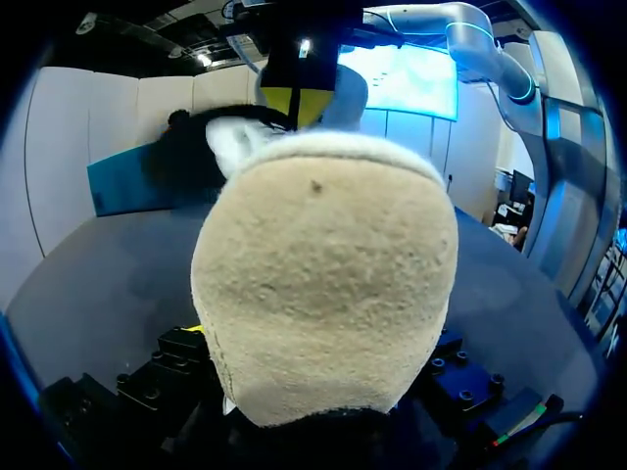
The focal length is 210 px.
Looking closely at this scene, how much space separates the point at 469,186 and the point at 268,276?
2900 mm

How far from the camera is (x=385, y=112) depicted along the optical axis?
175.0cm

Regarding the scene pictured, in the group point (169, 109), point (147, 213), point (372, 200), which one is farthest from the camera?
point (169, 109)

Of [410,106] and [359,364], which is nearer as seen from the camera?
[359,364]

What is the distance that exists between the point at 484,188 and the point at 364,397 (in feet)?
10.091

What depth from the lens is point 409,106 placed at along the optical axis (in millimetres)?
1261

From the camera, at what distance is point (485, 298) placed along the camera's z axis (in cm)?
15.3

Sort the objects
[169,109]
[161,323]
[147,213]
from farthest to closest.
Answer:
[169,109] > [147,213] > [161,323]

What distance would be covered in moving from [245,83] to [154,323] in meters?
2.679

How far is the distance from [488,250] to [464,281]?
0.440 feet

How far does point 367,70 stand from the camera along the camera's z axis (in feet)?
4.188

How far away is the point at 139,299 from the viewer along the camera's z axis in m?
0.138

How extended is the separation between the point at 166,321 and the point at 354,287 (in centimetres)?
15.9

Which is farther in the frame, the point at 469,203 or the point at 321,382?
the point at 469,203

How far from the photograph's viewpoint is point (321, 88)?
0.325ft

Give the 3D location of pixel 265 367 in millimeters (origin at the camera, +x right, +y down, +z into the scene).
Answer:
(-12, 33, 45)

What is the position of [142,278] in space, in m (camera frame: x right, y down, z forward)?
(-0.179, 0.041, 0.163)

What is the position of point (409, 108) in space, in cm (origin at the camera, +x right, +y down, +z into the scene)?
(78.0, -104.4, 126.5)

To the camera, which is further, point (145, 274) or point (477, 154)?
point (477, 154)

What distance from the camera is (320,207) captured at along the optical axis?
40 millimetres

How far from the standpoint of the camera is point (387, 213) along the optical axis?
1.57 inches

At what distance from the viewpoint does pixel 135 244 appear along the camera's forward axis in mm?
221

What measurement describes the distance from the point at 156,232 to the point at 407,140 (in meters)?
2.296
